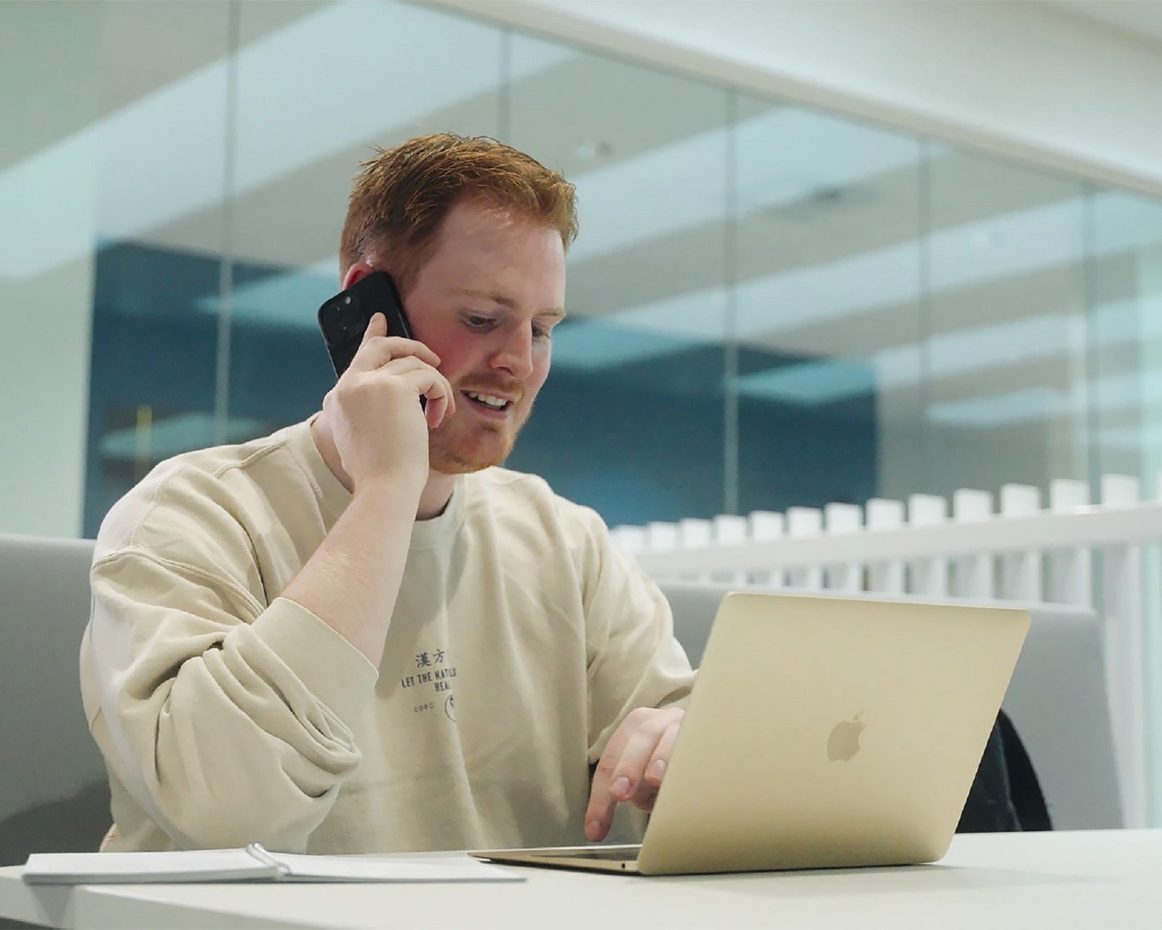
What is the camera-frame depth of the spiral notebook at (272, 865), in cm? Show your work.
Edge pixels: (21, 871), (498, 868)
Real size parallel to the image plane ≈ 30.6 cm
Size in pixels = √((498 − 21)² + (871 − 868)²) = 477 px
Focal length ≈ 2940 px
Distance from the camera = focal length × real size ÷ size in pixels = 2940 × 30.6 ÷ 477 = 188.6 cm
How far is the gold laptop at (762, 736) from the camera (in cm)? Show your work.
Edge pixels: (477, 855), (1027, 614)
Real size parallel to the image plane ≈ 41.3 cm
Size in pixels = √((1027 − 477)² + (855 − 614)²) = 600 px
Distance from the camera = focal length × real size ÷ size in pixels = 2940 × 41.3 ÷ 600 = 202.4 cm
